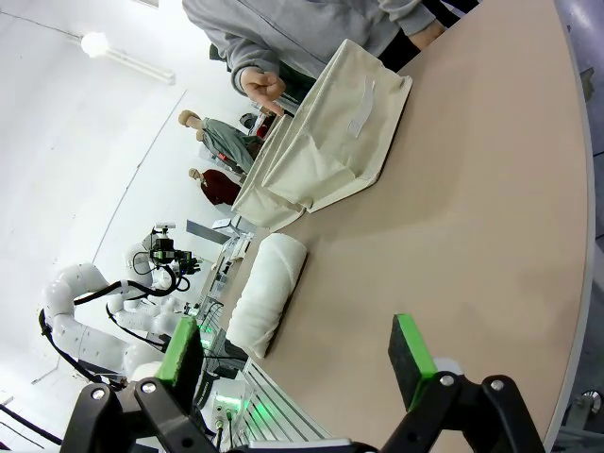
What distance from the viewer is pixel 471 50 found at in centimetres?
37.1

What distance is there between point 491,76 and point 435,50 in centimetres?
20.9

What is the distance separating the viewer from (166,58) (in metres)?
5.271

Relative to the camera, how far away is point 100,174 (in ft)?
15.094

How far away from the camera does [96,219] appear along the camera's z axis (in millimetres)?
4429

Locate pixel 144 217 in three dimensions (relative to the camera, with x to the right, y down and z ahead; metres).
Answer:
(-2.469, -0.250, 4.962)

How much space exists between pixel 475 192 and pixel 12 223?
211.98 inches

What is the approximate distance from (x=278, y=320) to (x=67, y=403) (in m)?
4.407

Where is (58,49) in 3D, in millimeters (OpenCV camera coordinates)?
(-4333, -3256, 4288)

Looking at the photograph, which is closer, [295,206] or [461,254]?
[461,254]

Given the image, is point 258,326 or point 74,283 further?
point 74,283

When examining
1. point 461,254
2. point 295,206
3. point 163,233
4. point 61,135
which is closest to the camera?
point 461,254

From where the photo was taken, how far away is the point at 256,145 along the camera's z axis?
3072mm

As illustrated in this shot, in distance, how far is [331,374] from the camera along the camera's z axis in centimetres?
36.0

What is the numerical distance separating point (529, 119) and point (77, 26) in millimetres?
6653

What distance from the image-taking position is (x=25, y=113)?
3.880 metres

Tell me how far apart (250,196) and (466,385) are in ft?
2.381

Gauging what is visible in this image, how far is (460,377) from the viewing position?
3.64 inches

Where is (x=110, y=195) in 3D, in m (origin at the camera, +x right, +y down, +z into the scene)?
(-2.927, -0.575, 4.638)

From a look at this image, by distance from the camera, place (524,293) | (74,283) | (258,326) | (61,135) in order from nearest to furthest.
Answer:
(524,293) < (258,326) < (74,283) < (61,135)

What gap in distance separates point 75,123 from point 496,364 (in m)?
5.934

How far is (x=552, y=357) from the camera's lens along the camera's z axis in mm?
147

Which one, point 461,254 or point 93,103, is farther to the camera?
point 93,103
